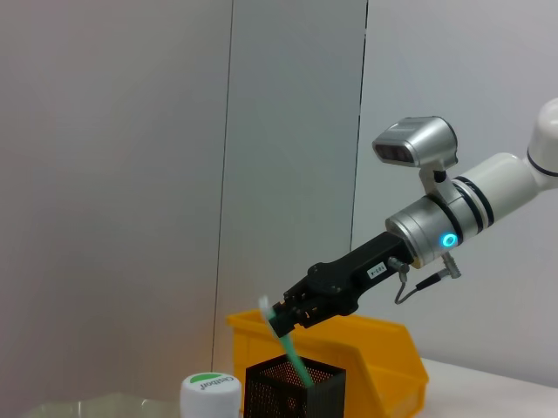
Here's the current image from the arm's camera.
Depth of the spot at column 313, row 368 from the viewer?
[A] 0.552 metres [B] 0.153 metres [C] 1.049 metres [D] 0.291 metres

A

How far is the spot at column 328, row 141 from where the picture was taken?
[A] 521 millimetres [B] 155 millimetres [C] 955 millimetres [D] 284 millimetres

C

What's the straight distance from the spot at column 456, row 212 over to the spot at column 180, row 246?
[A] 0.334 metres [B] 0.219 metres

A

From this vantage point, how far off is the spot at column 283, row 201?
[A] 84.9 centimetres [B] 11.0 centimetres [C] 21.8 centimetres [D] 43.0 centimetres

A

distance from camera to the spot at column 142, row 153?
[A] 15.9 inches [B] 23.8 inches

B

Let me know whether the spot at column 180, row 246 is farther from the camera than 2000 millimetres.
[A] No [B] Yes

A

